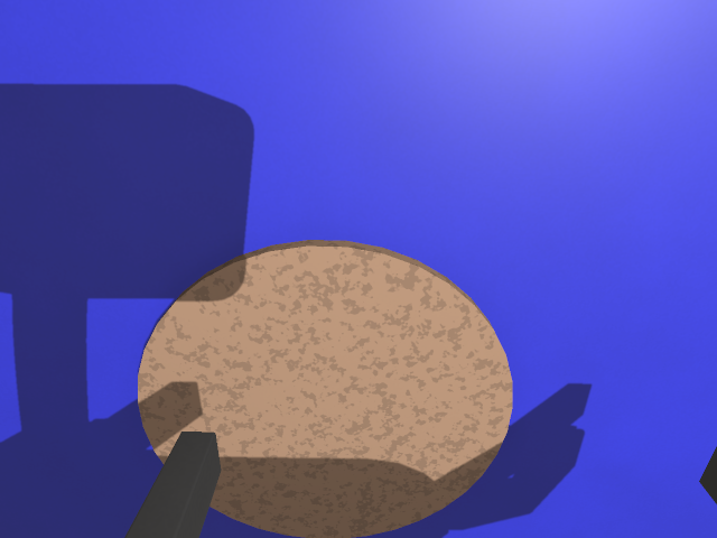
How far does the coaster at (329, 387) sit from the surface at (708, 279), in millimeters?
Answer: 102
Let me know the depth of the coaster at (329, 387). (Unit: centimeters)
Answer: 12.6
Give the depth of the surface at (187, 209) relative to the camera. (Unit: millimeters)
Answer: 108
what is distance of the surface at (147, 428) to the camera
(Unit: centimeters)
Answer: 13.2
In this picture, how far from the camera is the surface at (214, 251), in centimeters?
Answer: 11.3
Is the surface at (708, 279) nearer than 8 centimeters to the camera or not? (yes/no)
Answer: no
